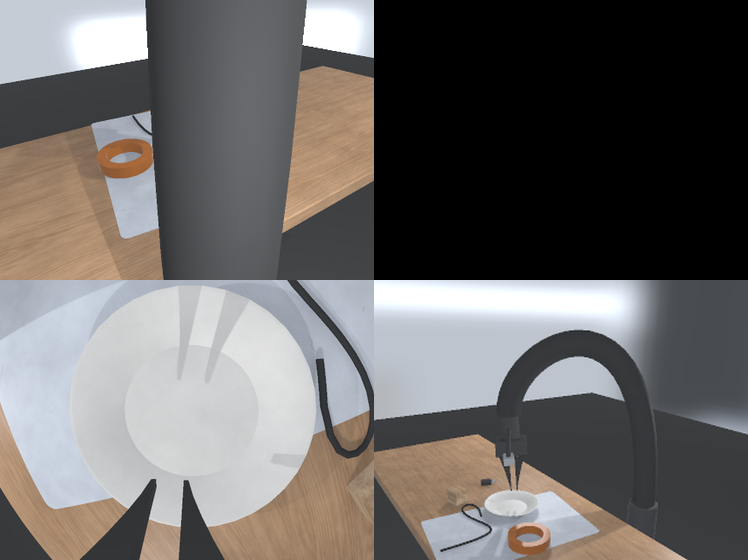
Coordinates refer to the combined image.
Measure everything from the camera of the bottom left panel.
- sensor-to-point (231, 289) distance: 0.14 m
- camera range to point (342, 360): 0.15 m
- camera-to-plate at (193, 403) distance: 0.16 m
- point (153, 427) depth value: 0.16 m
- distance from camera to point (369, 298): 0.13 m
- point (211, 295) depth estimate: 0.13 m
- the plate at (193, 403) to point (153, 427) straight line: 0.03 m
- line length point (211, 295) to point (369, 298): 0.13 m
